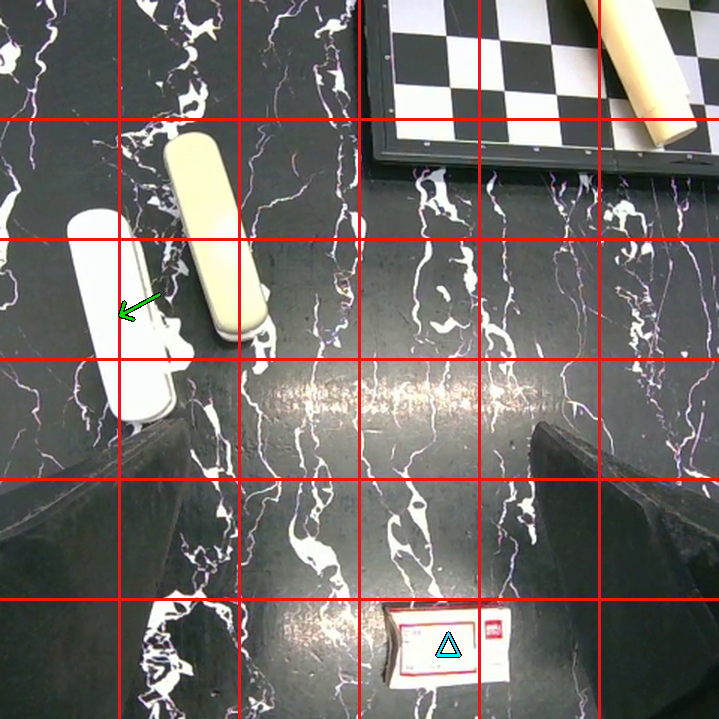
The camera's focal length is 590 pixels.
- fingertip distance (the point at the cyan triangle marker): 21.7 centimeters
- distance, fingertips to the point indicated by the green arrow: 18.0 centimeters
